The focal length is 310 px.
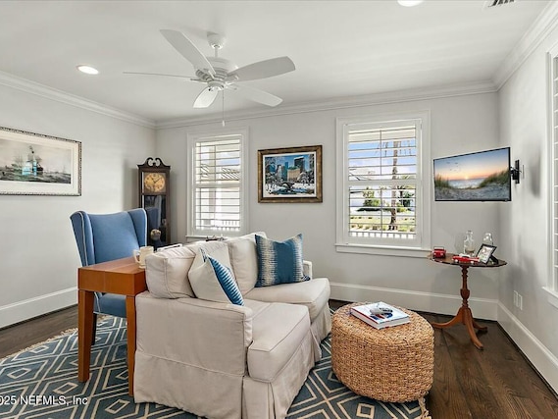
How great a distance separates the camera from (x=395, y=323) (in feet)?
6.67

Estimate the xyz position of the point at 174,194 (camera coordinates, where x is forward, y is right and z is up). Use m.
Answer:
(4.88, -1.62, 0.23)

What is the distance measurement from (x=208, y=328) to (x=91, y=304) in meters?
1.03

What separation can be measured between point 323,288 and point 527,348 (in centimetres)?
170

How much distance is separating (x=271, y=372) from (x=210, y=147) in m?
3.63

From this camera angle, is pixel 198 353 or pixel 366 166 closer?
pixel 198 353

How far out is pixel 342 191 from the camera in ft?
12.4

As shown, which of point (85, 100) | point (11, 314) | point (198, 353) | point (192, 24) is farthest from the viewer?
point (85, 100)

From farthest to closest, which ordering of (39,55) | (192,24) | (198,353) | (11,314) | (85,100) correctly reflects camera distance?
(85,100) > (11,314) > (39,55) > (192,24) > (198,353)

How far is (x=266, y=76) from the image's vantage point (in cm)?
219

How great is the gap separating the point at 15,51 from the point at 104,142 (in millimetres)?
1600

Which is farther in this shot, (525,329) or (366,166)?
(366,166)

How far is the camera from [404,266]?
352 cm

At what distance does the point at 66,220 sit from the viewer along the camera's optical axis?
3827 millimetres

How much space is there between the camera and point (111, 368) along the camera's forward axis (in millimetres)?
2399

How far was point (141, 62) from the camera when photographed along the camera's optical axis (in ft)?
9.44

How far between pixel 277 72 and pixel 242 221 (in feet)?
8.38

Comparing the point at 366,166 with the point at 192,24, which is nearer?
the point at 192,24

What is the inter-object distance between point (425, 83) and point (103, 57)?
315 centimetres

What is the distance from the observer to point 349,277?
12.4 ft

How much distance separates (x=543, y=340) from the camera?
2162mm

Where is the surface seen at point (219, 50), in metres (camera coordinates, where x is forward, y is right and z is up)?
(2.60, -0.49, 1.32)

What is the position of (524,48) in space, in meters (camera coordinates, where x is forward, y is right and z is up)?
(2.36, 1.94, 1.27)
